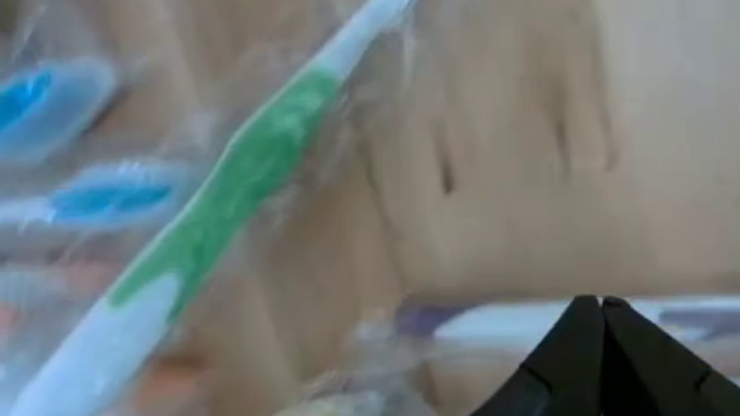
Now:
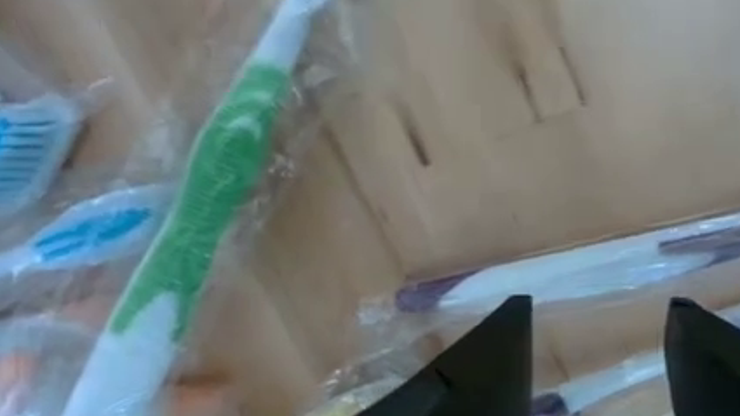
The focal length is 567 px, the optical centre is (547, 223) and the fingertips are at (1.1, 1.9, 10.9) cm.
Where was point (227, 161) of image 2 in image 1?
[264, 157]
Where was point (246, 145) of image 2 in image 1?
[286, 145]
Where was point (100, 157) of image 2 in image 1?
[130, 126]
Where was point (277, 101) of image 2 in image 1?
[324, 110]
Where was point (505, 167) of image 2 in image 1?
[526, 210]
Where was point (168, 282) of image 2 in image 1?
[177, 263]
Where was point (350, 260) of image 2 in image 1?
[359, 272]
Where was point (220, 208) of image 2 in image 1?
[246, 200]
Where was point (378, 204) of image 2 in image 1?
[396, 222]
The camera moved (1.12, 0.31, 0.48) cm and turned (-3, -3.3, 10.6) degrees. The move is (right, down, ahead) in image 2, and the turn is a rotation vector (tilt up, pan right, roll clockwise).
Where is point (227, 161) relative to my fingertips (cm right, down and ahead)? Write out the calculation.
In image 1: (264, 157)
Lens distortion: small
Without the rotation = (264, 157) rotated by (3, 3.3, -10.6) degrees = (292, 178)
Disparity in x = 292 − 227 = 65 px
Pixels from centre = 292 − 547 = -255 px
Depth = (focal length × move right − pixels from centre × move ahead) / disparity = (567 × 1.12 − (-255) × 0.48) / 65 = (635.04 − (-122.4)) / 65 = 757.44 / 65 = 11.7 cm
Right of the camera = (x − centre x) × depth / focal length = (227 − 547) × 11.7 / 567 = -6.6 cm
Down from the camera = (y − centre y) × depth / focal length = (161 − 223) × 11.7 / 567 = -1.3 cm
Offset = (right, down, depth) − fingertips = (-6.6, -1.3, 11.7) − (1.1, 1.9, 10.9) = (-7.7, -3.2, 0.8) cm
Between the fingers? no
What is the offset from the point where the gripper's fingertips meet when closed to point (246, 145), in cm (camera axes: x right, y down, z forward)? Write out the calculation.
In image 1: (286, 145)
Lens distortion: small
Without the rotation = (286, 145) rotated by (3, 3.3, -10.6) degrees = (311, 163)
Disparity in x = 311 − 246 = 65 px
Pixels from centre = 311 − 547 = -236 px
Depth = (focal length × move right − pixels from centre × move ahead) / disparity = (567 × 1.12 − (-236) × 0.48) / 65 = (635.04 − (-113.28)) / 65 = 748.32 / 65 = 11.5 cm
Right of the camera = (x − centre x) × depth / focal length = (246 − 547) × 11.5 / 567 = -6.1 cm
Down from the camera = (y − centre y) × depth / focal length = (145 − 223) × 11.5 / 567 = -1.6 cm
Offset = (right, down, depth) − fingertips = (-6.1, -1.6, 11.5) − (1.1, 1.9, 10.9) = (-7.2, -3.5, 0.6) cm
Between the fingers? no
